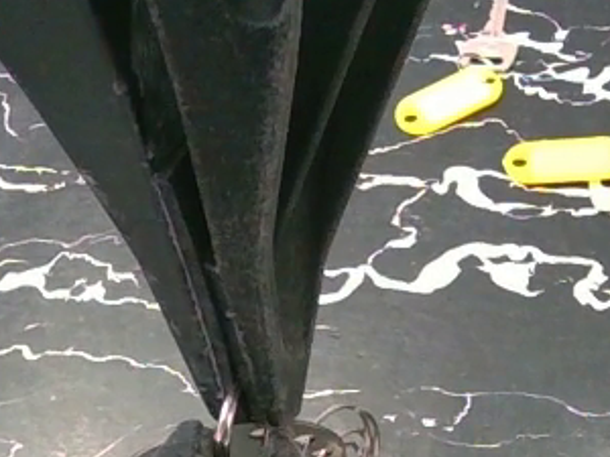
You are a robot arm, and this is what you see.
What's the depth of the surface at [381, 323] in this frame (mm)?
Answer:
332 millimetres
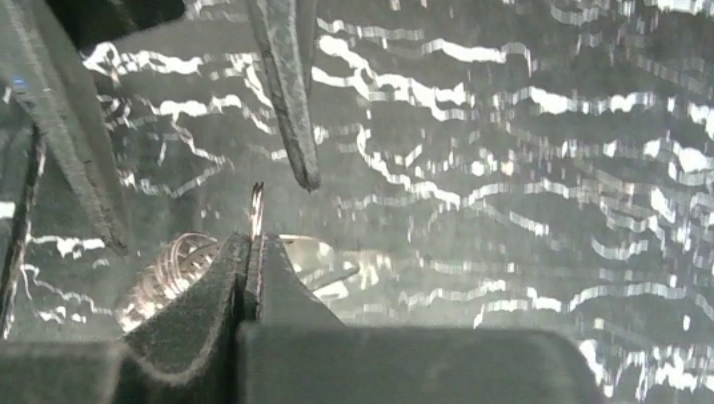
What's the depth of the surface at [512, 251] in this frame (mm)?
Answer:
388 millimetres
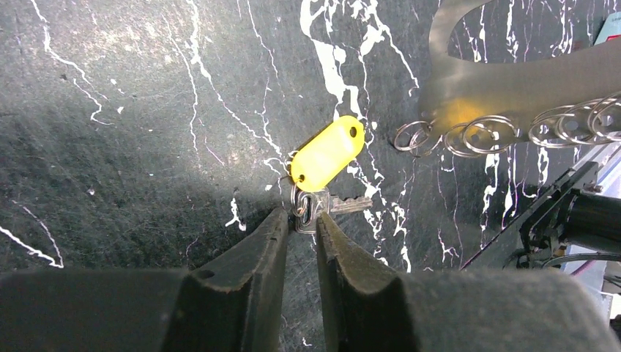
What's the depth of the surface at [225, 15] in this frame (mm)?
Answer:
122 millimetres
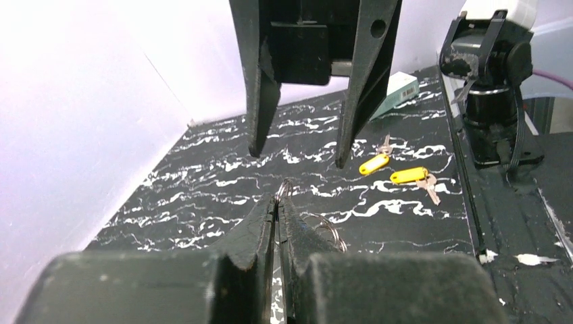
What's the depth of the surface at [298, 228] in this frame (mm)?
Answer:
96 millimetres
